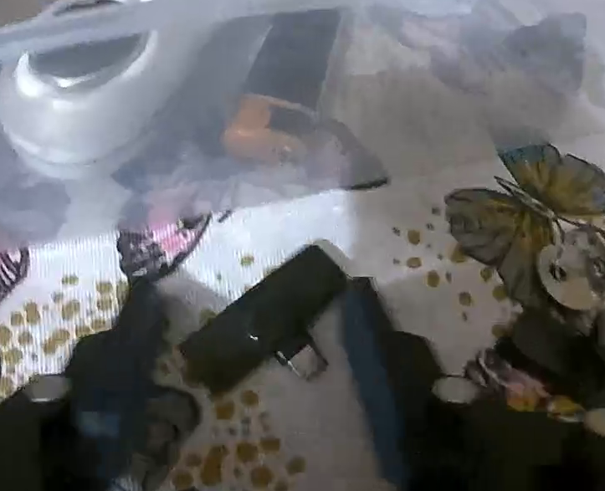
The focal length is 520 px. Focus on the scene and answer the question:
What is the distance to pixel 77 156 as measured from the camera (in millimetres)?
95

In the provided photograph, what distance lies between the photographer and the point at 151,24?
2.67 inches

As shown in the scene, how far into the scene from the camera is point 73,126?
0.09 m

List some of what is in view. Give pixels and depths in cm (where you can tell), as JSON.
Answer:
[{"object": "clear plastic box", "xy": [253, 89]}, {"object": "small black adapter", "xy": [266, 329], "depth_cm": 12.5}]

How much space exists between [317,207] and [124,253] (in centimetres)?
5.4

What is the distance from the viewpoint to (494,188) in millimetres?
155

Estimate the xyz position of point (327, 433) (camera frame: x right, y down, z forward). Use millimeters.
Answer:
(7, 45, 116)

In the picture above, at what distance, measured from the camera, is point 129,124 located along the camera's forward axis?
9.1 cm

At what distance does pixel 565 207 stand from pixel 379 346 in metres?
0.10

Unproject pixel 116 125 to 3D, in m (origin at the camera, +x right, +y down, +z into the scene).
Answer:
(-0.035, -0.022, 0.089)

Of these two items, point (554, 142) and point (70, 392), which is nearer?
point (70, 392)

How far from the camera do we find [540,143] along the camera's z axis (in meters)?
0.17

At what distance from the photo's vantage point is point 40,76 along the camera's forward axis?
0.233 ft

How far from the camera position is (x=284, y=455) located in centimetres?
11.2

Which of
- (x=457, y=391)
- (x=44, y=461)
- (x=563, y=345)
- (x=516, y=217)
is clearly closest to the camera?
(x=44, y=461)

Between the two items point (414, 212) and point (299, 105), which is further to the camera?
point (414, 212)

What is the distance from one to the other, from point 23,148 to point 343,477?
9.9cm

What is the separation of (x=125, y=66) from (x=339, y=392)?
87 millimetres
